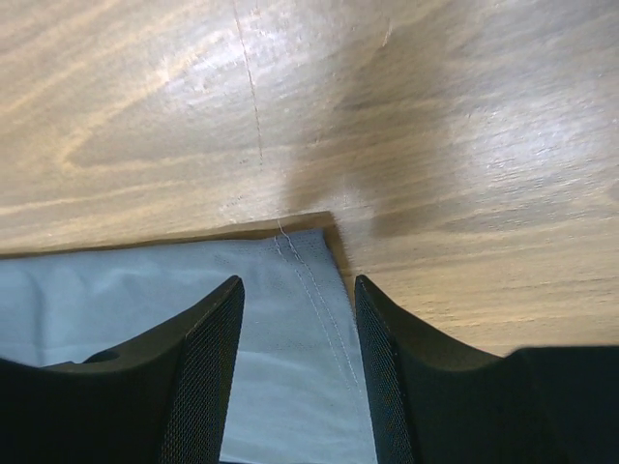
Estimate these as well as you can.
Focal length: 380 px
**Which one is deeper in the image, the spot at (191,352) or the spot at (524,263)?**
the spot at (524,263)

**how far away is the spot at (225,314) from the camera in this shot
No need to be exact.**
approximately 5 in

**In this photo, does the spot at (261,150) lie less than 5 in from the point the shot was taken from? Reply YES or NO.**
NO

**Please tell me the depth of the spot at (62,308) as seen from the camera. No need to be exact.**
approximately 10 in

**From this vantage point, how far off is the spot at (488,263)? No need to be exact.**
approximately 6 in

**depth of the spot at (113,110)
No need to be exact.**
approximately 6 in

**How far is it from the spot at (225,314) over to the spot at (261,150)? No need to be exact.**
approximately 3 in

